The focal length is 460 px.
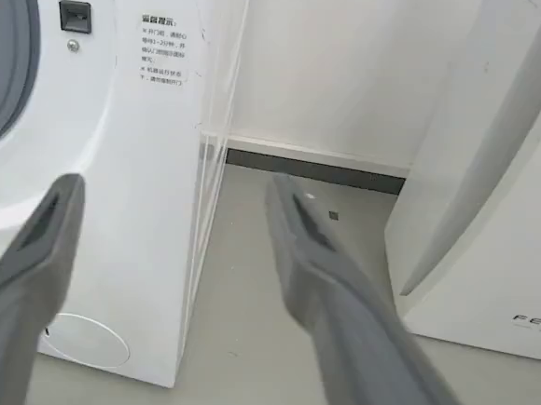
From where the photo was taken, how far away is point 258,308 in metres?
0.741

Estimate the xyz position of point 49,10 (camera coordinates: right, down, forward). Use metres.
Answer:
(-0.154, -0.136, 0.292)

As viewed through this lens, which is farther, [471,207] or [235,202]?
[235,202]

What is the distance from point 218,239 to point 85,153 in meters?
0.489

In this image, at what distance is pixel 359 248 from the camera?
2.894 feet

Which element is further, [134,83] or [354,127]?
[354,127]

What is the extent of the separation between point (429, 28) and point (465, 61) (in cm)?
19.8

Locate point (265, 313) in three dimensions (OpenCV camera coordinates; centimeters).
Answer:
(-1.1, 16.9, 73.8)

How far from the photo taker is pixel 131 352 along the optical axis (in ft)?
1.769

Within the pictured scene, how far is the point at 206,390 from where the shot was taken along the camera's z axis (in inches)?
24.62

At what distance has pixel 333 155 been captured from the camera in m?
0.973

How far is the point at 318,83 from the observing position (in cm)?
87.4

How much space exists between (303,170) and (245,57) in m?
0.273

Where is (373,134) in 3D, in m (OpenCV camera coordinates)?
(0.192, -0.132, 0.932)

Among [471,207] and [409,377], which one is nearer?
[409,377]

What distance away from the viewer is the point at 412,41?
81.2 centimetres

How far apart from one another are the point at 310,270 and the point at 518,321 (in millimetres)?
697

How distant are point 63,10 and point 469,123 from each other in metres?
0.487

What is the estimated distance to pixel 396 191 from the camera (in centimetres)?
101.0

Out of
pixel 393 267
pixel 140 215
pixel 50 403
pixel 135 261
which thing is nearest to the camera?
pixel 140 215

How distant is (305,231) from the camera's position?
9.8cm

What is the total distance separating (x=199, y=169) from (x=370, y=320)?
0.970ft

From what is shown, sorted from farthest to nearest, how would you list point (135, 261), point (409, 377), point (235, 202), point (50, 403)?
1. point (235, 202)
2. point (50, 403)
3. point (135, 261)
4. point (409, 377)
